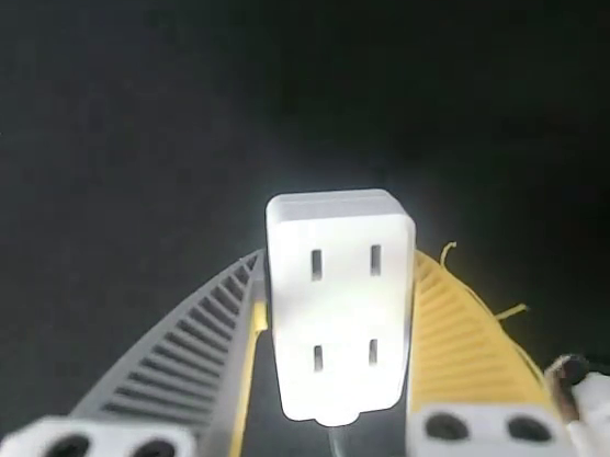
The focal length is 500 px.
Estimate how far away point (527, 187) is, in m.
0.156
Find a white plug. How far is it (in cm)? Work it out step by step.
Location: (340, 246)
Endpoints: (272, 312), (410, 304)
Span in the image = sqrt((410 - 272)**2 + (312 - 304)**2) = 138 px
Actual span ~ 3.3 cm
Depth = focal length * actual span / span in the image = 500 * 3.3 / 138 = 12.0 cm
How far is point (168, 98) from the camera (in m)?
0.162
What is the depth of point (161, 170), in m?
0.170
